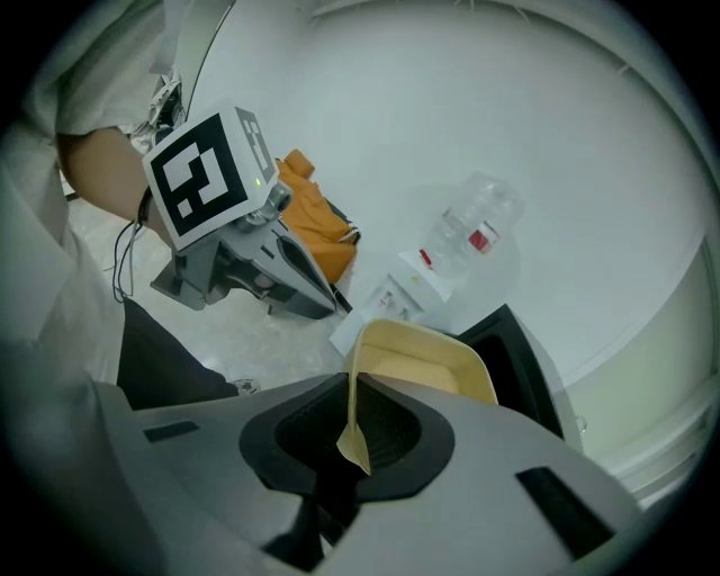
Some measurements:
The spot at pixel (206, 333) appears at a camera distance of 801 mm.
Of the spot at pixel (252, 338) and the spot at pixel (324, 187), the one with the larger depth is the spot at pixel (324, 187).
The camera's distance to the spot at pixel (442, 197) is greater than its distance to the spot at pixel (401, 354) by 637 mm.
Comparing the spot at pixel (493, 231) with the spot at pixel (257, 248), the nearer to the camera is the spot at pixel (257, 248).
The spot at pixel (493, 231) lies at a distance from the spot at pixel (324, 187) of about 1270 mm.
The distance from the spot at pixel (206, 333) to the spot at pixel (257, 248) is 1122 mm.
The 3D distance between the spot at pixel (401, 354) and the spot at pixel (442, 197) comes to 949 mm.
